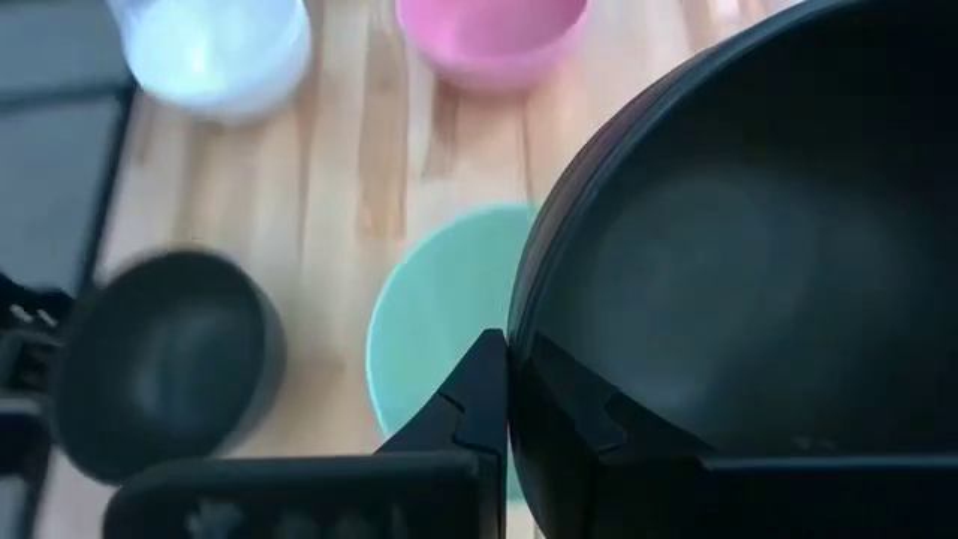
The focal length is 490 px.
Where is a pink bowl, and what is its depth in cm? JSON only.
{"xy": [494, 44], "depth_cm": 42.2}
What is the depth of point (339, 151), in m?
0.418
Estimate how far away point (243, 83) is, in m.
0.366
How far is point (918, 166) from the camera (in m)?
0.127
